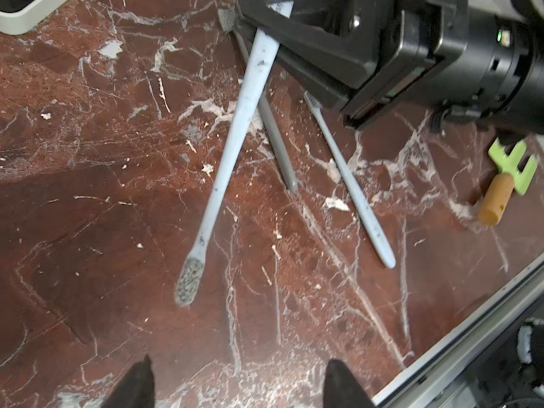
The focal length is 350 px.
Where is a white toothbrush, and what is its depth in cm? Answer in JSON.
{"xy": [265, 45], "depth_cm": 19.1}
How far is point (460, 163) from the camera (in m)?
0.43
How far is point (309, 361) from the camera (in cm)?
28.1
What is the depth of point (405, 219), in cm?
36.7
